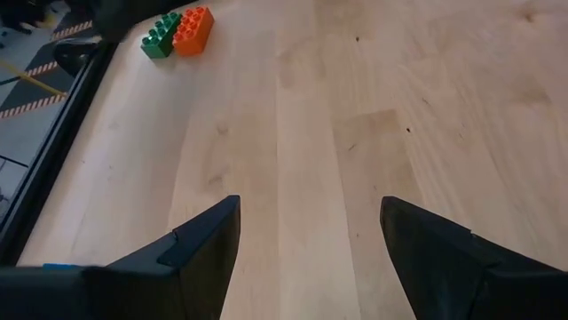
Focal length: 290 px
Question: Robot, how far forward along the gripper's axis is the orange block at pixel (193,28) from your fingertips? Round it.
Answer: About 28 centimetres, forward only.

Question: I need the approach-axis distance from the fingertips to the green block at pixel (156,45). Round it.
Answer: 28 centimetres in the pointing direction.

Question: Looking at the image, is the green block at pixel (156,45) situated on the gripper's left or right?
Answer: Looks like left.

Question: Tell me whether the hand should shift up or down, as the wrist camera sees it, to point at the orange block at pixel (193,28).
Answer: I'd say up.

Question: In the eye-in-hand camera, how far vertically is the green block at pixel (156,45) from the gripper's approach line? Round it.
Answer: Roughly 7 centimetres up.

Question: Do you need to move left to be aligned with the orange block at pixel (193,28)?
Answer: Yes.

